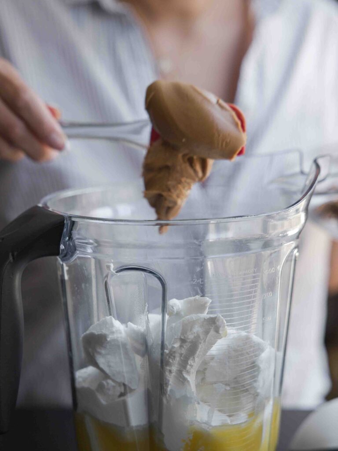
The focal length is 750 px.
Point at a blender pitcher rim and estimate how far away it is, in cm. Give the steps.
Position in the image: (167, 222)
Edges: (38, 204), (313, 188)
Size in the image = √((313 − 38)² + (204 − 188)²) = 275 px
Real size ≈ 16.7 cm
Distance = focal length × real size ÷ size in the image = 750 × 16.7 ÷ 275 = 45.5 cm
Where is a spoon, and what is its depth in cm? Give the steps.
Position in the image: (110, 131)
Edges: (61, 127), (150, 134)
Size in the image = √((150 − 61)² + (134 − 127)²) = 89 px
Real size ≈ 7.3 cm
Distance = focal length × real size ÷ size in the image = 750 × 7.3 ÷ 89 = 61.5 cm
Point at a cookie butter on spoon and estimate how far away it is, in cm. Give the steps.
Position in the image: (186, 142)
Edges: (161, 232), (205, 91)
Size in the image = √((205 − 161)² + (232 − 91)²) = 148 px
Real size ≈ 9.8 cm
Distance = focal length × real size ÷ size in the image = 750 × 9.8 ÷ 148 = 49.7 cm
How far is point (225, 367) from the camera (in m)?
0.458
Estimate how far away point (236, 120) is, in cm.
49.7
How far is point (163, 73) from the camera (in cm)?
83.8
